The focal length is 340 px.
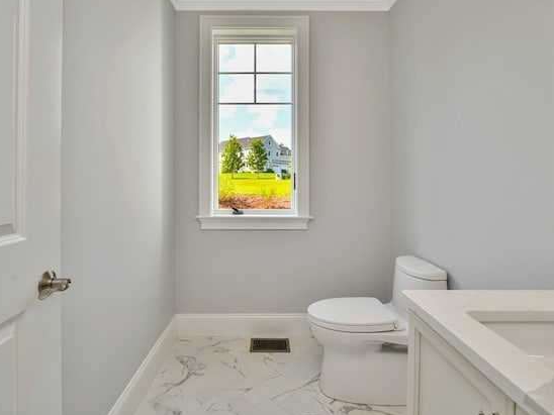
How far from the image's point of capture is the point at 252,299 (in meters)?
2.47

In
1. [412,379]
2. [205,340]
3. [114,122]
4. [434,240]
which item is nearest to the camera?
[412,379]

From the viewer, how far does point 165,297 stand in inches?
87.3

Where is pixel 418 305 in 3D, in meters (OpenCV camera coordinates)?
(0.37, 0.26, 0.87)

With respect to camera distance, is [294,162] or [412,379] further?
[294,162]

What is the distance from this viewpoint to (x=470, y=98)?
4.85ft

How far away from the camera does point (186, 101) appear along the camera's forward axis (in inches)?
95.8

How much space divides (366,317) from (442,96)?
1.20 metres

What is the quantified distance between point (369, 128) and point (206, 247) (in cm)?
147

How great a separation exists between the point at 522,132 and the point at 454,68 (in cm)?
57

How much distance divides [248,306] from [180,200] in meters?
0.92

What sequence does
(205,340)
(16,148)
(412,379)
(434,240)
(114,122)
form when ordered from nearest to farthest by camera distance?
(16,148)
(412,379)
(114,122)
(434,240)
(205,340)

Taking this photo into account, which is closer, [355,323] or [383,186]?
[355,323]

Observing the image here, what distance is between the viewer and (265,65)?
2508 millimetres

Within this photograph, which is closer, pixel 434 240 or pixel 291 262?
pixel 434 240

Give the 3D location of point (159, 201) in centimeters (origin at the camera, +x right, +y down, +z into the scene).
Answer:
(-72, -4, 208)

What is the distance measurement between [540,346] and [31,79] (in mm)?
1317

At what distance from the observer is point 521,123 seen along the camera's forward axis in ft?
3.92

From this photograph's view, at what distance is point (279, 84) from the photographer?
251 cm

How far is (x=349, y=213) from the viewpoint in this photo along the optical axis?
2.44 metres

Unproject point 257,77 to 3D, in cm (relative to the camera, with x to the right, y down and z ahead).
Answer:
(-15, -97, 251)

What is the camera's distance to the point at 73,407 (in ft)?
3.70

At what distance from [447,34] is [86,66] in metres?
1.64
